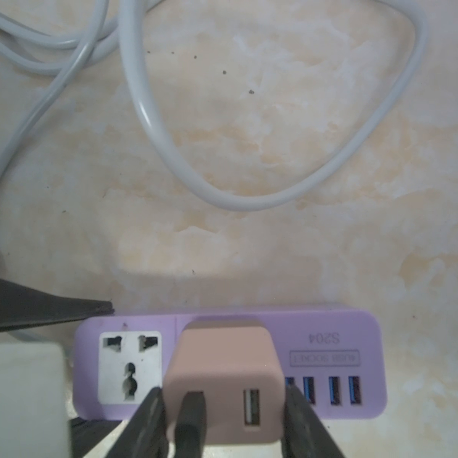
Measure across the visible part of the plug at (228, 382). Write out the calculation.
Physical span ≈ 3.8 cm
Edges: (163, 382), (284, 382)
Span in the image = 284 - 163 = 121 px
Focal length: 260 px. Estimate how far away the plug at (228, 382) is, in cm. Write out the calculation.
Depth = focal length * physical span / span in the image = 260 * 3.8 / 121 = 8.2 cm
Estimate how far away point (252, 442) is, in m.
0.080
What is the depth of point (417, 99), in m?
0.164
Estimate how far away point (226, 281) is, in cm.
16.2
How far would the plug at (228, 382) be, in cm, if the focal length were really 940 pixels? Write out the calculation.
Depth = focal length * physical span / span in the image = 940 * 3.8 / 121 = 29.5 cm
